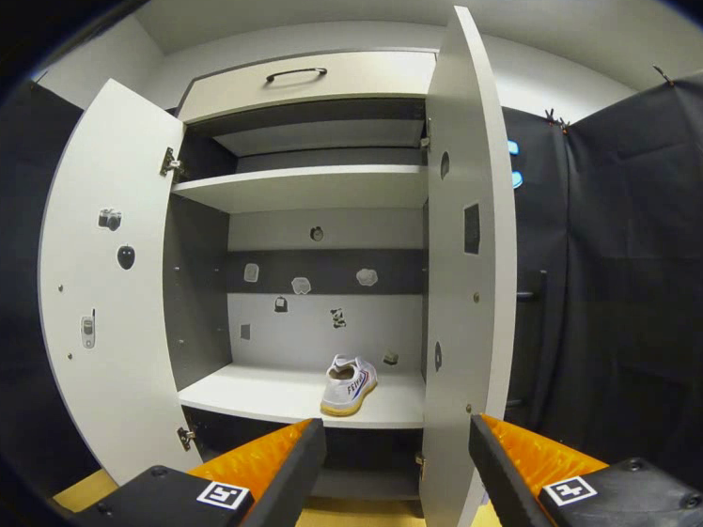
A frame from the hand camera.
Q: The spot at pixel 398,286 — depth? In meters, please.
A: It's about 0.707 m away.
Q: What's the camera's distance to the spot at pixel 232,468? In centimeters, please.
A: Its depth is about 8.3 cm.
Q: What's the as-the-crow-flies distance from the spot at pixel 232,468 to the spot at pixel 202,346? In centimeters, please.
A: That's roughly 61.2 cm.
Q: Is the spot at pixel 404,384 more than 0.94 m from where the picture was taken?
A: no
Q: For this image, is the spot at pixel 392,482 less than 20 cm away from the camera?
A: no
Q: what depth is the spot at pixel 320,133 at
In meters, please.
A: The depth is 0.607 m.
